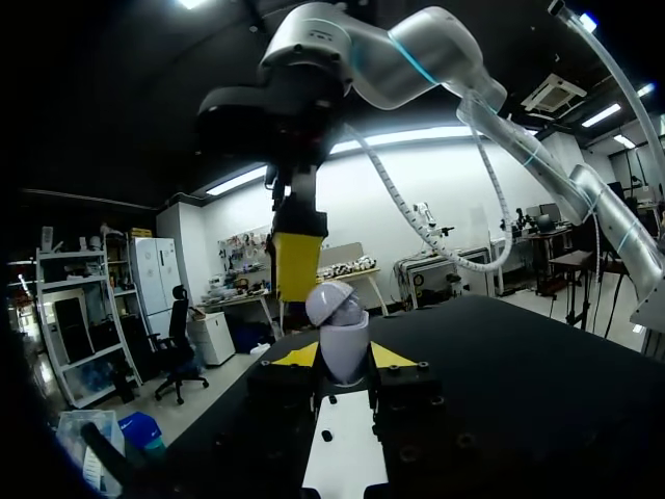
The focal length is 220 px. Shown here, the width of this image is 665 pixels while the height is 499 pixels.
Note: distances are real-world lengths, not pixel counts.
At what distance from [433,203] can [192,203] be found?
407.5 cm

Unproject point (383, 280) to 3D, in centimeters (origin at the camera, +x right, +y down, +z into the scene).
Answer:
(50.8, 26.1, 307.2)

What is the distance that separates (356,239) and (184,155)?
331.8cm

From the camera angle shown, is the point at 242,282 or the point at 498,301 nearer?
the point at 498,301

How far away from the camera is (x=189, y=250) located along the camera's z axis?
293.4 centimetres

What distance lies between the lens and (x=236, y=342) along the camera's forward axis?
257.9 centimetres

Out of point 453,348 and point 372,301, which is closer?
point 453,348

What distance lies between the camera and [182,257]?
109.08 inches

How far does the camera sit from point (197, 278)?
3.005 m

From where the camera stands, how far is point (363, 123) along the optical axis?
103.33 inches

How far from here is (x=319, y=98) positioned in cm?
12.4

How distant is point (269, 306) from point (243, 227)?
1.387 m

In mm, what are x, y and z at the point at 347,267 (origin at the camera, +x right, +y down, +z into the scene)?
(-5, 77, 2826)

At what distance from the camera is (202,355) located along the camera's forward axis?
2140 millimetres

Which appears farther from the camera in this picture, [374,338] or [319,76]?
[374,338]

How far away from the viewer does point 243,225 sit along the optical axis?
10.856ft

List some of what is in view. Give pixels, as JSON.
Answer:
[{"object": "lid", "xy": [333, 301]}]

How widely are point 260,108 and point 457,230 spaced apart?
3.260 meters
